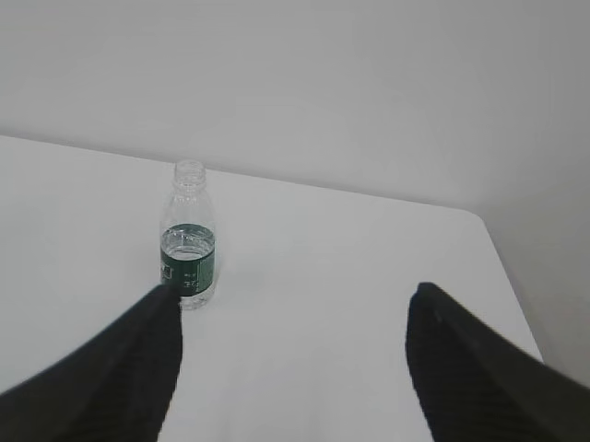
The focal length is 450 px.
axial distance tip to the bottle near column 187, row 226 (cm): 31.0
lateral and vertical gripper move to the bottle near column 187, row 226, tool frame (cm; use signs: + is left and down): +10.1, +13.6
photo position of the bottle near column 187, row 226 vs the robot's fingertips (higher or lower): higher
